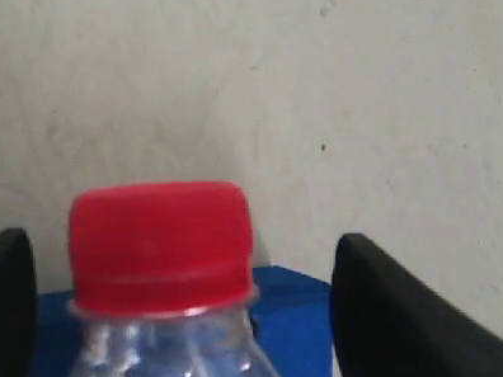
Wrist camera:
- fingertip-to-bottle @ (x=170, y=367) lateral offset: left 3 millimetres
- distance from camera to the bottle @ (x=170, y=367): 94 millimetres
